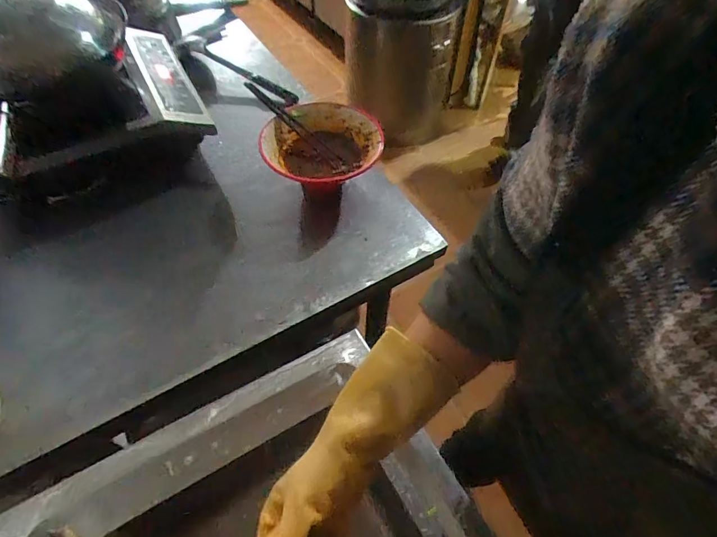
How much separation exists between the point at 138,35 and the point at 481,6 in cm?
154.7

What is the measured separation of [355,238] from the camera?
688 mm

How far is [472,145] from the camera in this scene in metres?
2.072

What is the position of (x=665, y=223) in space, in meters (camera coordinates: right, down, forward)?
(0.145, -0.021, 0.203)

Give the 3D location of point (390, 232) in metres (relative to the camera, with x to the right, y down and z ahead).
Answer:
(0.052, -0.058, 0.696)

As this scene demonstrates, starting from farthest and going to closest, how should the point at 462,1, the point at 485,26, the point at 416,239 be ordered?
the point at 485,26 > the point at 462,1 > the point at 416,239

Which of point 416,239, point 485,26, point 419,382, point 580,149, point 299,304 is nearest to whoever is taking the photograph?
point 580,149

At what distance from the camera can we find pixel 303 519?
14.51 inches

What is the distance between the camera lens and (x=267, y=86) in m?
0.906

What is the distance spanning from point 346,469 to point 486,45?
2.174m

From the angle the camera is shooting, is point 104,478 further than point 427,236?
No

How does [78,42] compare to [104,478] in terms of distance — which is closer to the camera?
[104,478]

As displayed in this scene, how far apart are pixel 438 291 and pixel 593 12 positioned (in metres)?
0.267

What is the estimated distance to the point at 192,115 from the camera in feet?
2.403

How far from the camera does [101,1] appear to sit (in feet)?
2.323

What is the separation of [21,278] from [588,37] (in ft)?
2.697

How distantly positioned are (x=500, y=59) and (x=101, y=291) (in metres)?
2.205

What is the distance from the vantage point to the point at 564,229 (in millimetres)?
240

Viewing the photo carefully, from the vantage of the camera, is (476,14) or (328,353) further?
(476,14)

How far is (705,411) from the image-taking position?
17.5 centimetres

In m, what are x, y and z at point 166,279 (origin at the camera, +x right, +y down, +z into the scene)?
(-0.273, 0.016, 0.608)

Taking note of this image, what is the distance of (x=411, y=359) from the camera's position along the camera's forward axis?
1.361 feet

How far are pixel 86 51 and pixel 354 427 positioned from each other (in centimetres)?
75.3
